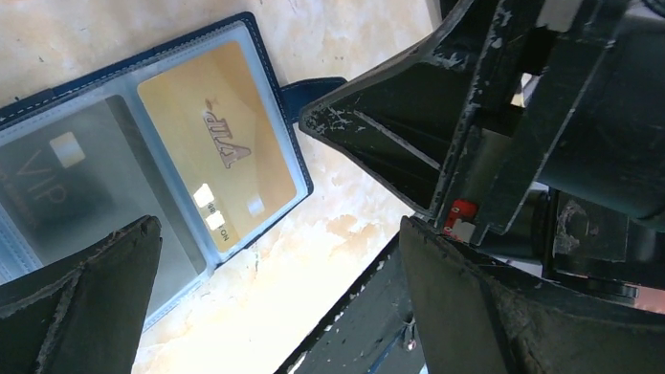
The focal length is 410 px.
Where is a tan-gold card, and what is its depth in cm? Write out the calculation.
Position in the image: (202, 103)
Edges: (185, 62), (264, 220)
Apparent span = √((264 - 185)² + (220 - 62)²) = 177 px
Actual span ≈ 8.5 cm
Depth = focal length × actual span / apparent span = 410 × 8.5 / 177 = 19.7 cm
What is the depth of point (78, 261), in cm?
10.0
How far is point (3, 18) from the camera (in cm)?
14.0
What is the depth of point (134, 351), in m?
0.124
